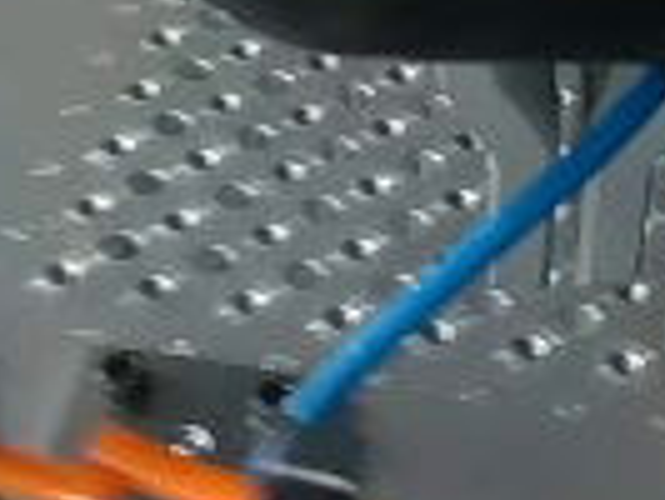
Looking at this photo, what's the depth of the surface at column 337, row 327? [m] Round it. That's 0.32 m.
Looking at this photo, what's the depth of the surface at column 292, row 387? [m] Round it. That's 0.30 m.
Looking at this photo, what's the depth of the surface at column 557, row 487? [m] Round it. That's 0.29 m.
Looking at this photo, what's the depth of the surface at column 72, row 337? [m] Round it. That's 0.32 m.
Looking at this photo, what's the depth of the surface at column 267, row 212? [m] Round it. That's 0.34 m.
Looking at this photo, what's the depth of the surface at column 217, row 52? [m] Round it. That's 0.38 m.
